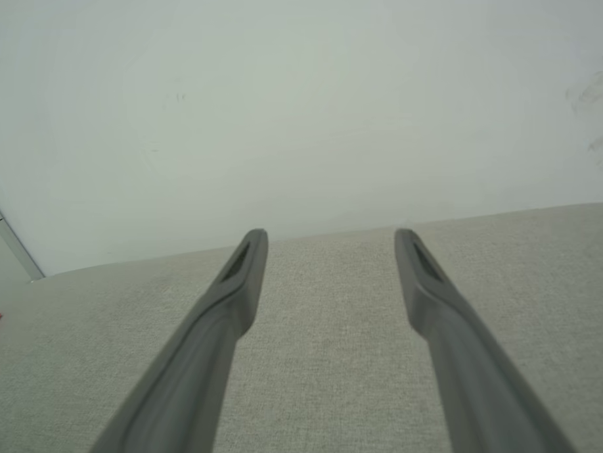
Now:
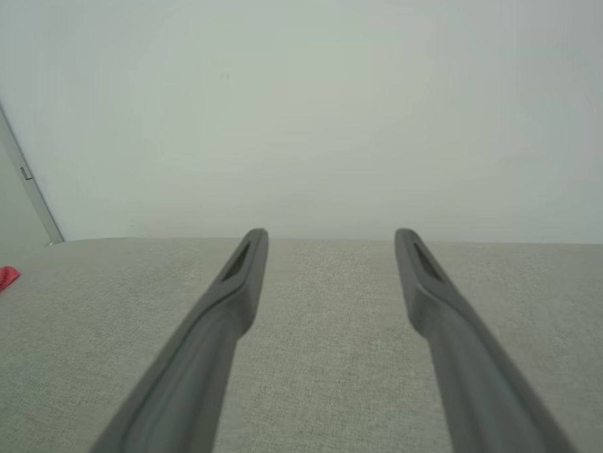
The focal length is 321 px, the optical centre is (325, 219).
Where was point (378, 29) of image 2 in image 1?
[321, 29]
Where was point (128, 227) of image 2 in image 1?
[107, 253]
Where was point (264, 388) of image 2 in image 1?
[243, 385]
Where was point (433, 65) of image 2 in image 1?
[378, 57]
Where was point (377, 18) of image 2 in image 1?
[318, 17]
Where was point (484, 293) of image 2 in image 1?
[444, 267]
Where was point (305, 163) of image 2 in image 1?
[272, 167]
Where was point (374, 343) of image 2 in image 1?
[344, 329]
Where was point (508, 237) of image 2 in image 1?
[475, 211]
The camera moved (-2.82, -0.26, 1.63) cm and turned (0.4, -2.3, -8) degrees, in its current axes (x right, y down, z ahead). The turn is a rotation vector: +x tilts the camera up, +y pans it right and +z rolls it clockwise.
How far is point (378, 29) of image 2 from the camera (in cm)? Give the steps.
Same point in image 1: (321, 29)
Lens distortion: small
Without the rotation = (321, 29) rotated by (-0.4, 2.3, 8) degrees = (360, 34)
Parallax in x = 360 - 378 = -18 px
Pixels from centre = 360 - 325 = 35 px
Depth = (focal length * move right - pixels from centre * move ahead) / parallax = (321 * (-2.82) - 35 * 1.63) / (-18) = (-905.22 - 57.05) / (-18) = -962.27 / (-18) = 53.5 cm
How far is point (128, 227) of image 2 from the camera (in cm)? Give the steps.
Same point in image 1: (107, 253)
Lens distortion: small
Without the rotation = (107, 253) rotated by (-0.4, 2.3, 8) degrees = (123, 225)
Parallax in x = 123 - 128 = -5 px, too small to triangulate
Depth ~ 86.0 cm
